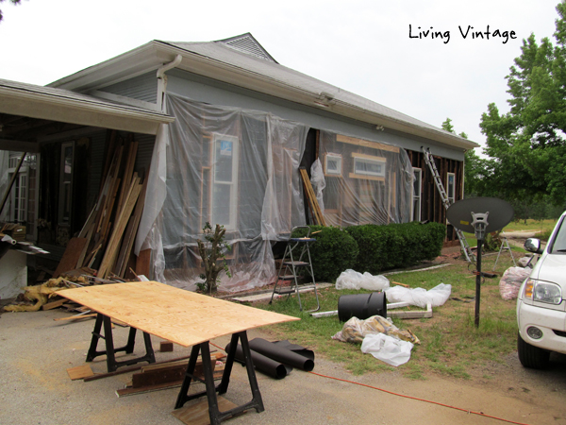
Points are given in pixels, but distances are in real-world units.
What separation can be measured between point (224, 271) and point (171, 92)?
326 centimetres

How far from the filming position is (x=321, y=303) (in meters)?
7.24

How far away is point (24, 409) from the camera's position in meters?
3.23

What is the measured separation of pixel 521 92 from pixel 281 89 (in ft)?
71.0

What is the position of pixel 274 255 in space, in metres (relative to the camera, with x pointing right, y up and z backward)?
(-0.19, -0.91, -9.38)

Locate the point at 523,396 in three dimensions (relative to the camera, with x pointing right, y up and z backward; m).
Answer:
(2.05, -1.56, -3.77)

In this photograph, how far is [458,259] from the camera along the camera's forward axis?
13672mm

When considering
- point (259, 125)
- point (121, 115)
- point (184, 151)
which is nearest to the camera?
point (121, 115)

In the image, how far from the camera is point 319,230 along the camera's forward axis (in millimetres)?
8680

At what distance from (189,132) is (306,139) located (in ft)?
10.5

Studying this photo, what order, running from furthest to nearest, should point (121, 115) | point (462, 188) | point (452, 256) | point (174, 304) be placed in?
point (462, 188), point (452, 256), point (121, 115), point (174, 304)

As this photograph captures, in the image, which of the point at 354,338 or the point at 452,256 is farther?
the point at 452,256

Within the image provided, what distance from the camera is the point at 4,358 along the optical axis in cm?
426

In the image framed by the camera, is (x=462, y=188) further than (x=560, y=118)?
No

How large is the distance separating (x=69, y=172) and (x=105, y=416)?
302 inches

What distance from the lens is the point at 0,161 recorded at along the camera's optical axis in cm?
1209

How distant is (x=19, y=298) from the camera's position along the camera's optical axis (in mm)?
6273

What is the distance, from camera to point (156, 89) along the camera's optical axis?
729 centimetres

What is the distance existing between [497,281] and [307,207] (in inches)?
174

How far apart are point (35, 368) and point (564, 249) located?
538 cm

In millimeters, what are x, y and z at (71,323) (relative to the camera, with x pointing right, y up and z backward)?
(-2661, -1393, -5551)

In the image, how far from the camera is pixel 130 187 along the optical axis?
7109mm
